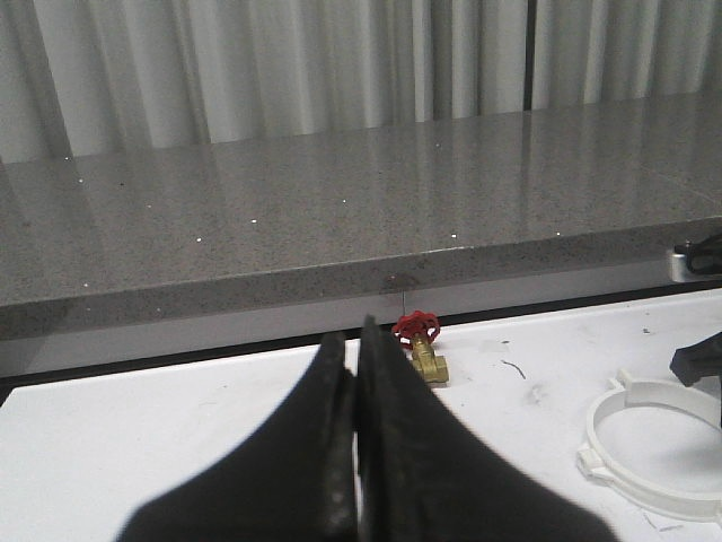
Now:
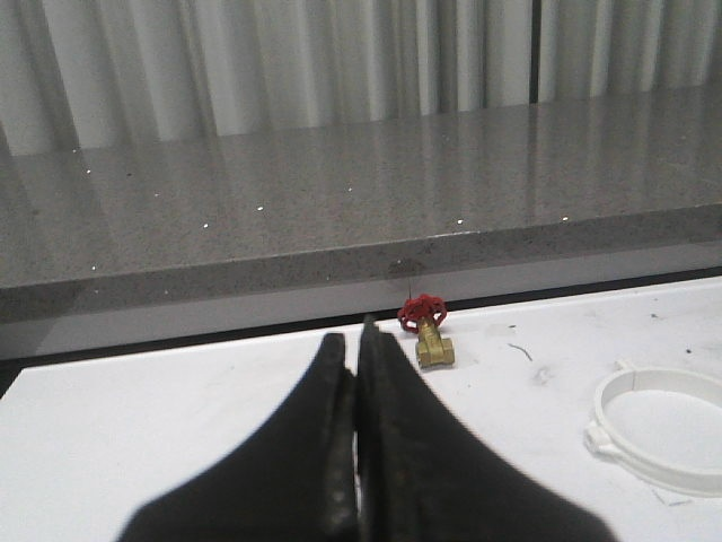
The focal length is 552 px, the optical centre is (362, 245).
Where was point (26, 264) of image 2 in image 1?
[17, 281]
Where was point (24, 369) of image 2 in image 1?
[15, 388]
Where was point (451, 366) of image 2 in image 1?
[445, 384]
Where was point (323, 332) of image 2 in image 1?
[316, 348]
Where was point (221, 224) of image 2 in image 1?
[215, 238]
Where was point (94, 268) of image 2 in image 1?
[86, 285]
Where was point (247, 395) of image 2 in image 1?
[240, 415]
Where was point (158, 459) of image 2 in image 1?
[150, 482]
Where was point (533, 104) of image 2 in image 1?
[526, 111]
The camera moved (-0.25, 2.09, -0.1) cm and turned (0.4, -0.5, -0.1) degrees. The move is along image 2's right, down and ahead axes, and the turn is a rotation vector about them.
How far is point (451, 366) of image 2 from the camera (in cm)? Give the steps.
Match in image 1: (445, 384)
Lens distortion: small
With the camera's turn undone = (445, 384) rotated by (-0.4, 0.5, 0.1) degrees = (450, 388)
Shift in y = 388 - 366 = 22 px
Pixels from centre = 388 - 245 = 143 px
Depth = (focal length * move down - pixels from centre * move ahead) / shift = (552 * 2.09 - 143 * (-0.1)) / 22 = (1153.68 - (-14.3)) / 22 = 1167.98 / 22 = 53.1 cm
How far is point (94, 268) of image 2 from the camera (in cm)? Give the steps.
Match in image 1: (86, 285)
Lens distortion: small
With the camera's turn undone = (86, 285) rotated by (-0.4, 0.5, 0.1) degrees = (92, 288)
Shift in y = 288 - 268 = 20 px
Pixels from centre = 288 - 245 = 43 px
Depth = (focal length * move down - pixels from centre * move ahead) / shift = (552 * 2.09 - 43 * (-0.1)) / 20 = (1153.68 - (-4.3)) / 20 = 1157.98 / 20 = 57.9 cm
